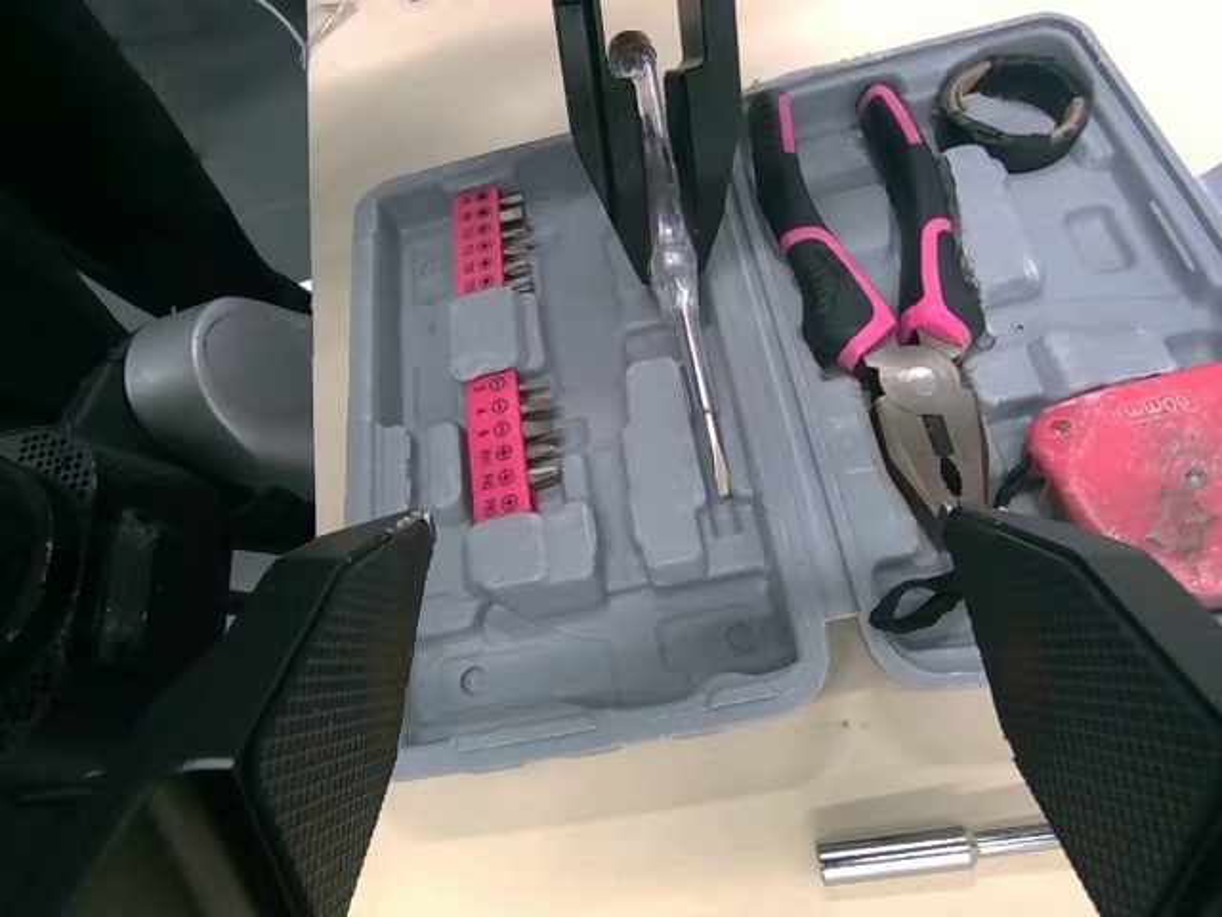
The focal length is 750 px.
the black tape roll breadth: 42 mm
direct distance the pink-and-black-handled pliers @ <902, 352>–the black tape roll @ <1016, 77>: 115 mm
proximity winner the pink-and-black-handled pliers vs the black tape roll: The pink-and-black-handled pliers
